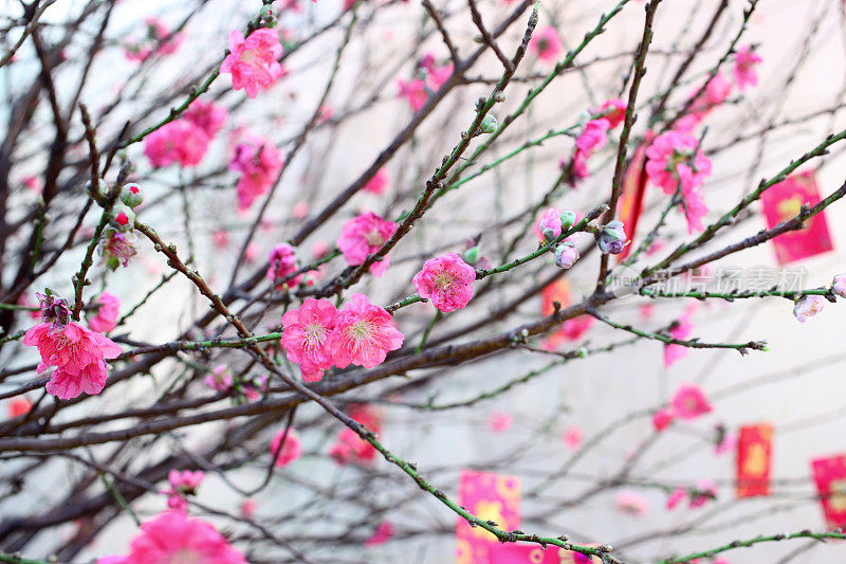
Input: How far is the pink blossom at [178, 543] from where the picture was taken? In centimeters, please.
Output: Roughly 35.2 cm from the viewpoint.
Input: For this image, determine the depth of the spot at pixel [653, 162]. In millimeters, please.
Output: Roughly 612 mm.
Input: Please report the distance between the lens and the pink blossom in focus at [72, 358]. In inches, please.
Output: I'd say 17.1 in.
